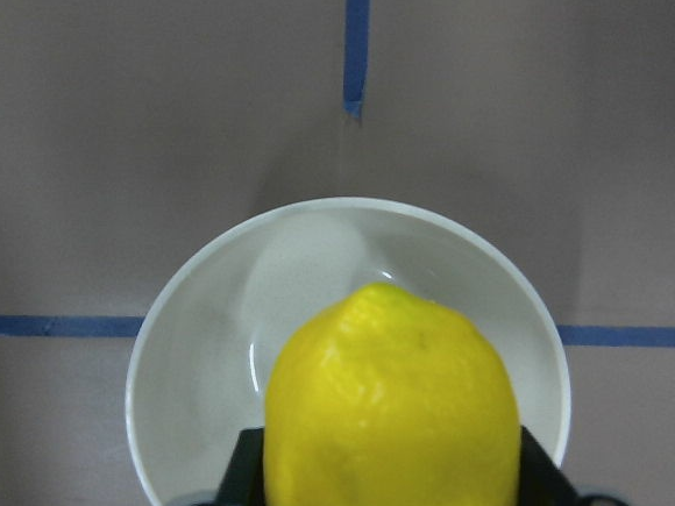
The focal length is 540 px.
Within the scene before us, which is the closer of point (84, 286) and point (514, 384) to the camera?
point (514, 384)

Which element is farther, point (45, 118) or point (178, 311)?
point (45, 118)

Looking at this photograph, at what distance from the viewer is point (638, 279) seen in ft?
0.813

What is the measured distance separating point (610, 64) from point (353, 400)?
19.3 centimetres

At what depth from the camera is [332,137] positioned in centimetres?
23.6

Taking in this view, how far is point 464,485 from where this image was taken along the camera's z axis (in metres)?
0.126

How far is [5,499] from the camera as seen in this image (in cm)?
26.8

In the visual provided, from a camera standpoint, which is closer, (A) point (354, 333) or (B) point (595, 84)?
(A) point (354, 333)

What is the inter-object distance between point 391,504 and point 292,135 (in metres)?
0.160

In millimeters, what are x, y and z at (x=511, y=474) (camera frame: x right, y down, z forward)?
(44, 56, 135)

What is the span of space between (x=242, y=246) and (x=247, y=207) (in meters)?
0.045

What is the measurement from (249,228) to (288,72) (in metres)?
0.088

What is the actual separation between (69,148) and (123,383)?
0.111 metres

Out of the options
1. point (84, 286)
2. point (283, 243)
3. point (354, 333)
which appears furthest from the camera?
point (84, 286)

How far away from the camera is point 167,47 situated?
229 mm

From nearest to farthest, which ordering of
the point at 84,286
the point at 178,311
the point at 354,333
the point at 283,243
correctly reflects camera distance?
the point at 354,333 < the point at 178,311 < the point at 283,243 < the point at 84,286

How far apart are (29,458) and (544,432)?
240mm

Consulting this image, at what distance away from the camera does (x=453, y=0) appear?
225 millimetres

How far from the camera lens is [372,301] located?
5.28 inches

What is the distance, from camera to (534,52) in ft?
0.750

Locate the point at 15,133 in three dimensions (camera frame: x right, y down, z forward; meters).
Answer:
(-0.140, -0.052, 0.236)

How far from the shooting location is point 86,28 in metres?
0.228

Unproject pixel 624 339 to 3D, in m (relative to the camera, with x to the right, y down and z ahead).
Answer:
(0.135, 0.041, 0.253)
